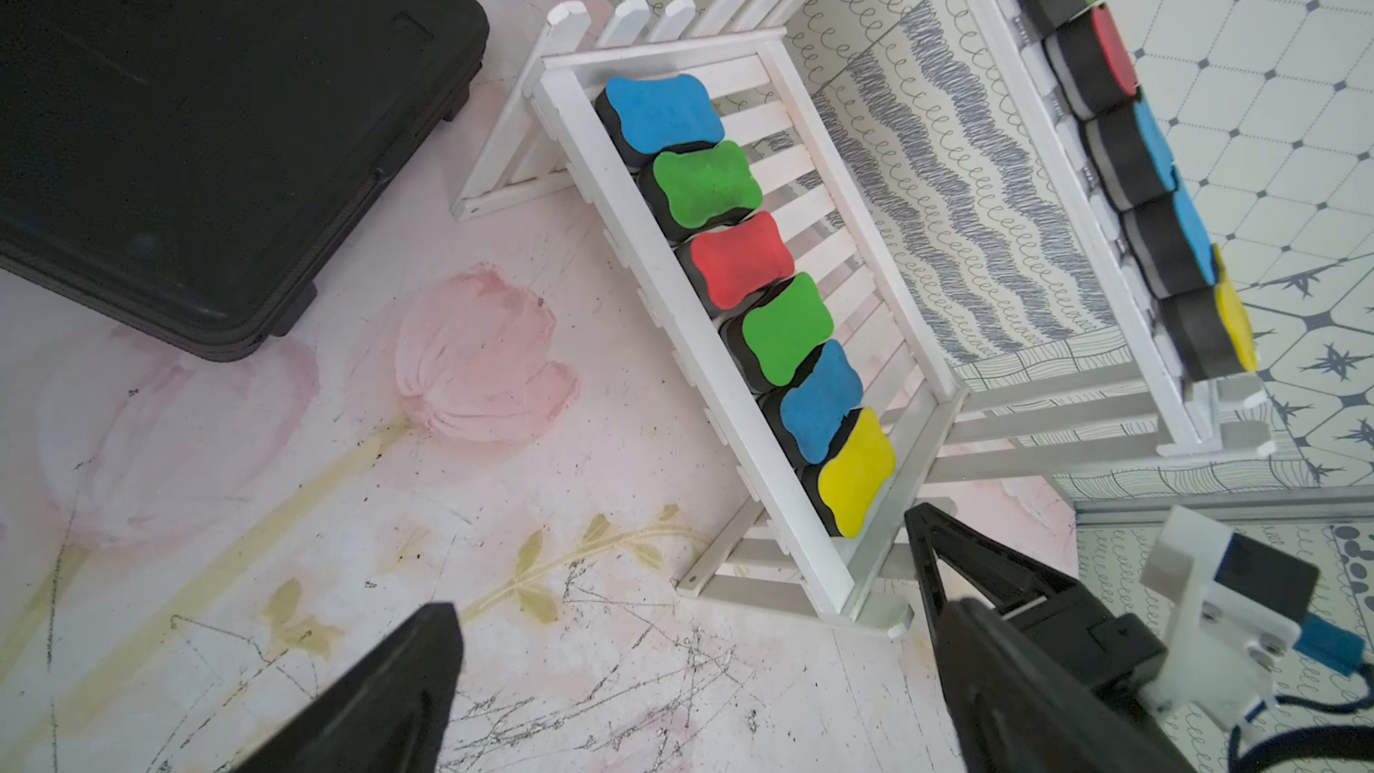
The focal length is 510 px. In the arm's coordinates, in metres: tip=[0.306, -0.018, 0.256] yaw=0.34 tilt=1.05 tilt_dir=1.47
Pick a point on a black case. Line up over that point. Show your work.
Black case: pixel (229, 57)
Spot straight below the gripper: (431, 605)
Gap right in the image ≈ -0.139 m
Gap up in the image ≈ 0.204 m
Image right, in the arm's axes = (cos(yaw), sin(yaw)) = (cos(0.34), sin(0.34)) = (0.943, 0.333)
Image up, in the arm's axes = (-sin(yaw), cos(yaw)) = (-0.333, 0.943)
Move = gap right × image right + gap up × image up = -0.139 × (0.943, 0.333) + 0.204 × (-0.333, 0.943) = (-0.199, 0.146) m
Target = tip + move = (0.306, -0.018) + (-0.199, 0.146) = (0.107, 0.128) m
Distance to move = √((-0.199)² + 0.146²) = 0.247 m
Lined up already (within 0.02 m)? 0.247 ≥ 0.02, so no
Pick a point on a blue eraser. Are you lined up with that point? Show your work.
Blue eraser: pixel (817, 406)
Spot straight below the gripper: (431, 605)
Gap right in the image ≈ 0.134 m
Gap up in the image ≈ 0.087 m
Image right, in the arm's axes = (cos(yaw), sin(yaw)) = (cos(0.34), sin(0.34)) = (0.943, 0.333)
Image up, in the arm's axes = (-sin(yaw), cos(yaw)) = (-0.333, 0.943)
Move = gap right × image right + gap up × image up = 0.134 × (0.943, 0.333) + 0.087 × (-0.333, 0.943) = (0.097, 0.127) m
Target = tip + move = (0.306, -0.018) + (0.097, 0.127) = (0.403, 0.109) m
Distance to move = √(0.097² + 0.127²) = 0.160 m
Lined up (within 0.02 m)? 0.160 ≥ 0.02, so no
